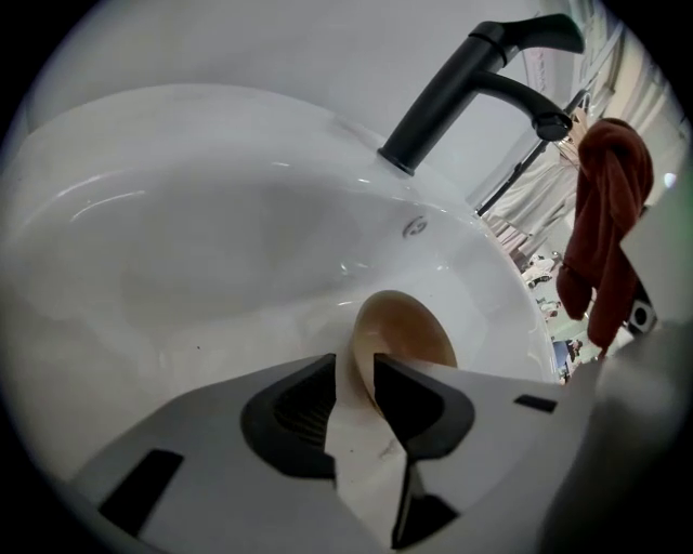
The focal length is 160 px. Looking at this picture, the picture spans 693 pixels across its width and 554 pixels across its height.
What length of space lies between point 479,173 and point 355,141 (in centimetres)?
47.0

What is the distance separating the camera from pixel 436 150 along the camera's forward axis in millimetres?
242

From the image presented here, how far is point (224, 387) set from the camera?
0.171ft

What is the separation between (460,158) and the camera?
0.909ft

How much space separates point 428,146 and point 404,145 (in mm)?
23

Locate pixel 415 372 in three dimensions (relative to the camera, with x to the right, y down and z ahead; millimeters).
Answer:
(32, 47, 69)

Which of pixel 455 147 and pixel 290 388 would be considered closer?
pixel 290 388

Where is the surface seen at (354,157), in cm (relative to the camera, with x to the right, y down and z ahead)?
(0.4, -8.5, 10.1)

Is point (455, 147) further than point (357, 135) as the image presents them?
Yes

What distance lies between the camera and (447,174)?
312 mm

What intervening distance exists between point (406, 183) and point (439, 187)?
0.411ft

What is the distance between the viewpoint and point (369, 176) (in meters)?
0.100

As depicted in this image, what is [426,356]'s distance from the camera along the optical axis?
0.137 meters

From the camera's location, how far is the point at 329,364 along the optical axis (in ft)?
0.297

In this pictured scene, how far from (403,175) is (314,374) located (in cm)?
17.1

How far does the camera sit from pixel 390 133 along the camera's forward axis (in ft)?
0.609

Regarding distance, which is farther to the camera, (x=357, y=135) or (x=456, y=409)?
(x=357, y=135)
